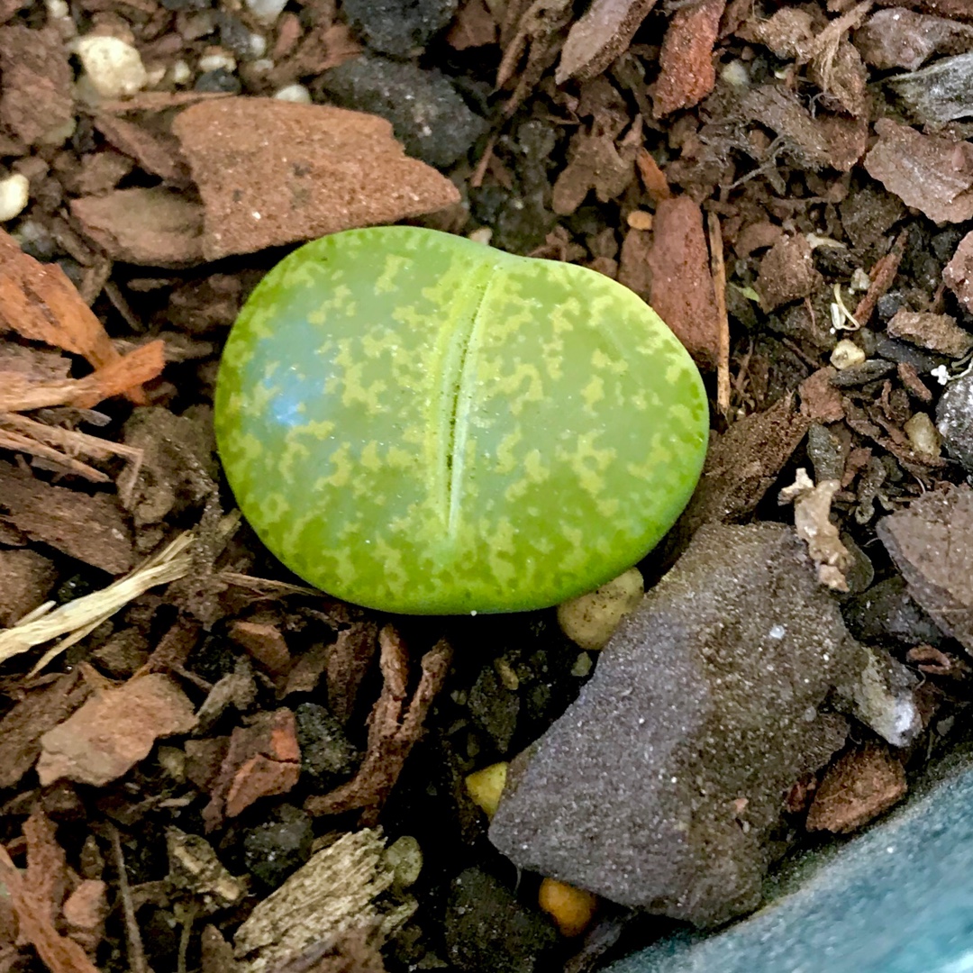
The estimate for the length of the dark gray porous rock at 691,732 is 2.0 cm.
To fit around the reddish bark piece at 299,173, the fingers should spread 0.8 cm.
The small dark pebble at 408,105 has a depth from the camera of 9.4 cm.
